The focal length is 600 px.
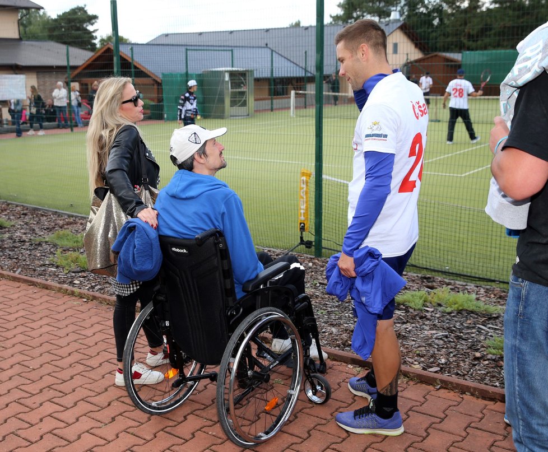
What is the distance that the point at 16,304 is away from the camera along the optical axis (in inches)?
212

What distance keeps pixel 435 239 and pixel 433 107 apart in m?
5.83

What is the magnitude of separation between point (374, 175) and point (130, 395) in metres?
1.78

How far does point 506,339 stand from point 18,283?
515 cm

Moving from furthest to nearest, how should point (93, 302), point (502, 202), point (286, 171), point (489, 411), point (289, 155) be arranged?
point (289, 155)
point (286, 171)
point (93, 302)
point (489, 411)
point (502, 202)

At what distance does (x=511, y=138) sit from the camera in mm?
1875

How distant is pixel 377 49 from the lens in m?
3.11

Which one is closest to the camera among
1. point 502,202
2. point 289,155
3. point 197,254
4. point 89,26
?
point 502,202

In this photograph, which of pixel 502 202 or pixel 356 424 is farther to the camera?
pixel 356 424

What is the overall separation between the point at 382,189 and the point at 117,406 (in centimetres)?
212

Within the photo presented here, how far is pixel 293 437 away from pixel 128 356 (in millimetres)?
1016

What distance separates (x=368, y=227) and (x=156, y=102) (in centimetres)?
895

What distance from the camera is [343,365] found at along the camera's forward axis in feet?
13.7

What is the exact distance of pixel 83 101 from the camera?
2241cm

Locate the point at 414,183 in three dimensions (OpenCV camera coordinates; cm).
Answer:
(73, -22, 312)

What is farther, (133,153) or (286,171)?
(286,171)

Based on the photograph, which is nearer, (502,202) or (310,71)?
(502,202)

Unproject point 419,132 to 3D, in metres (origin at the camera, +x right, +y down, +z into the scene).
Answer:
(0.74, -0.48, 3.05)

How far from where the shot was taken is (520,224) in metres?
2.03

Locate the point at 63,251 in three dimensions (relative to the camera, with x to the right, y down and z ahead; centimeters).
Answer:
(-246, 30, 699)

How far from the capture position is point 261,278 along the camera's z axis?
320 centimetres

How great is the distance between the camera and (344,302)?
17.0 ft

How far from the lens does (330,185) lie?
1098 centimetres
